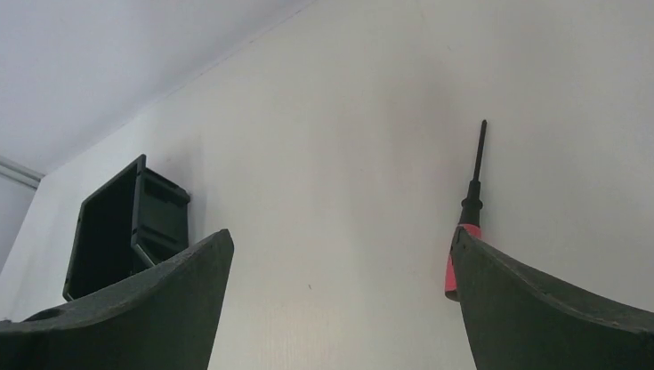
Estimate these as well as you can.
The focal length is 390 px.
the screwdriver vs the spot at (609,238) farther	The screwdriver
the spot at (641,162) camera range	24.0 centimeters
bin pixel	(121,227)
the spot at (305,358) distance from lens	30.4 centimeters
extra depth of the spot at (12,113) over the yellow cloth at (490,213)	Not found
